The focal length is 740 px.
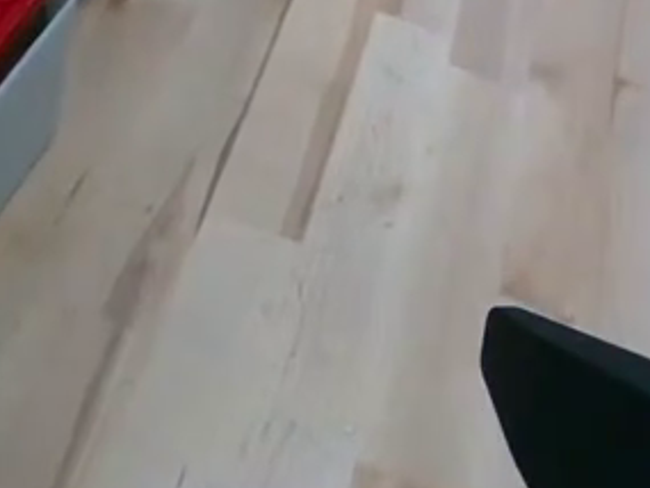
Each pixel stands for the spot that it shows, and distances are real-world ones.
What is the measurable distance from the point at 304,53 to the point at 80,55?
0.370 ft

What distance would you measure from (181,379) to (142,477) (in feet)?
0.129

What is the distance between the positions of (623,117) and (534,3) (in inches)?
3.28

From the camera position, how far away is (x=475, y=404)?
31.3 cm

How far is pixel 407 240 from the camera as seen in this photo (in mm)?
341

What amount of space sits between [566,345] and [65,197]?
248 mm

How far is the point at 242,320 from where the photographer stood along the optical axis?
300 millimetres

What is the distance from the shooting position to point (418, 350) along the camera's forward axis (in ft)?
1.041

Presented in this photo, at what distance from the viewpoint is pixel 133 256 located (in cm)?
29.8

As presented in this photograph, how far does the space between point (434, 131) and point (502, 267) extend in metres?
0.075

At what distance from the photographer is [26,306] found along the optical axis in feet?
0.900

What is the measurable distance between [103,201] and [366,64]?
0.516 feet

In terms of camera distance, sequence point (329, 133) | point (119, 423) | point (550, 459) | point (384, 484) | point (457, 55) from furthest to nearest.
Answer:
point (457, 55), point (329, 133), point (384, 484), point (119, 423), point (550, 459)

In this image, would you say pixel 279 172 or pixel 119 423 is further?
pixel 279 172

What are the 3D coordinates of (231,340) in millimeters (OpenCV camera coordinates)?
(-38, 38, 294)

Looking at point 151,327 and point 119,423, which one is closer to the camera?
point 119,423

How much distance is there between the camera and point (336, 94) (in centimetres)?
37.0

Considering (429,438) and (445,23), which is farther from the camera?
(445,23)

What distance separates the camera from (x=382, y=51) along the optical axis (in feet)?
1.288

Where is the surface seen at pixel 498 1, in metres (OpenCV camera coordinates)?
(0.095, -0.137, 0.437)

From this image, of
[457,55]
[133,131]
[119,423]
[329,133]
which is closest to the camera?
[119,423]

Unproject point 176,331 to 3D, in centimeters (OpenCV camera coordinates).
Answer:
(-5.9, 3.5, 28.9)

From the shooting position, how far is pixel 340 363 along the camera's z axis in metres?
0.304
